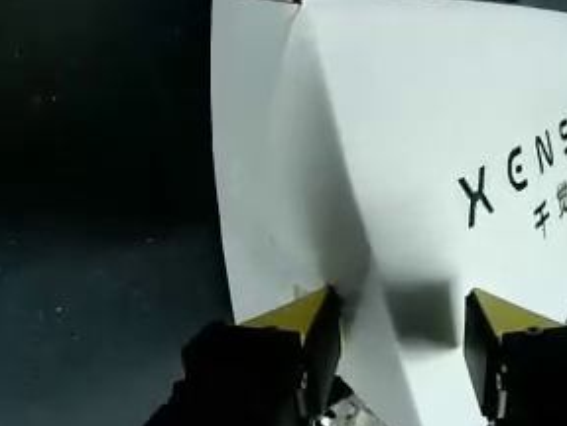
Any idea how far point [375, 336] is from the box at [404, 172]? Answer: 1.9 in
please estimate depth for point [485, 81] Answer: 4.9 in
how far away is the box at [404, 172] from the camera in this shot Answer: 4.2 in
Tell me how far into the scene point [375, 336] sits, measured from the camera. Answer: 4.5 in
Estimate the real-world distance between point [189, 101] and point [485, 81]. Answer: 3.9 in
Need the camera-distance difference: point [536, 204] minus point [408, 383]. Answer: 1.4 in
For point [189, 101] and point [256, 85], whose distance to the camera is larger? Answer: point [189, 101]
